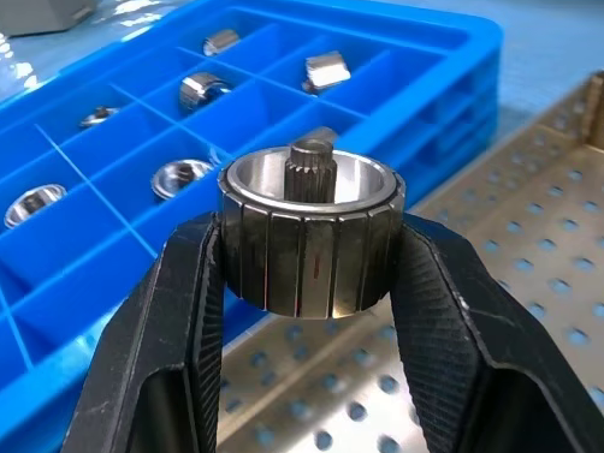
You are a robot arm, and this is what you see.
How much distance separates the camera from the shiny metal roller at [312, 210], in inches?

Close to 3.1 inches.

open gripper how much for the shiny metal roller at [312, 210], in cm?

I'd put it at 3.2 centimeters.

